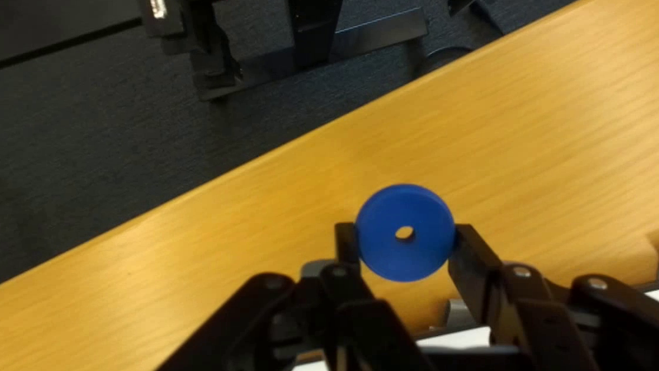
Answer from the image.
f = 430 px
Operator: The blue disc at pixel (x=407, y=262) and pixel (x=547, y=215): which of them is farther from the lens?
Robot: pixel (x=547, y=215)
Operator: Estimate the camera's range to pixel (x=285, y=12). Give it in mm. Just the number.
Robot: 1141
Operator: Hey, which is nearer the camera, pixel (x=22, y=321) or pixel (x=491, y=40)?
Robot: pixel (x=22, y=321)
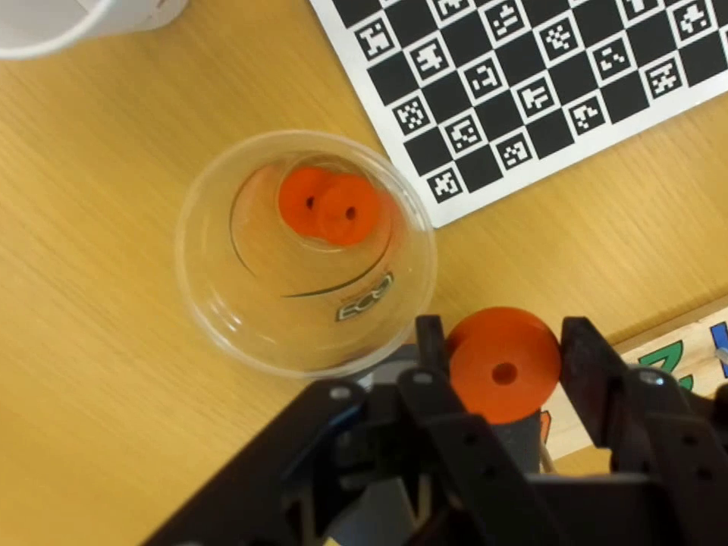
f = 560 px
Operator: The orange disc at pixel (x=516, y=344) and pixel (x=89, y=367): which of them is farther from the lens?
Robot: pixel (x=89, y=367)
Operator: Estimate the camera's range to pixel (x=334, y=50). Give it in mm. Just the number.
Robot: 281
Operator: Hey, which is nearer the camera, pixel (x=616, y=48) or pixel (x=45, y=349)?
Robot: pixel (x=616, y=48)
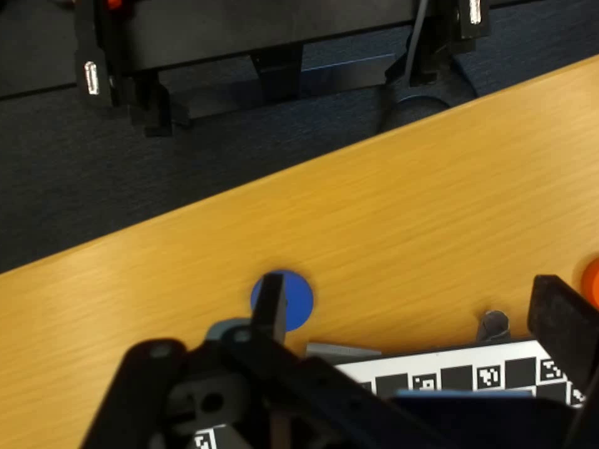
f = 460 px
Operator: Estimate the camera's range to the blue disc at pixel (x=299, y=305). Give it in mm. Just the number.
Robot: 272
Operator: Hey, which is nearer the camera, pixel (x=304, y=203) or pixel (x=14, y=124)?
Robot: pixel (x=304, y=203)
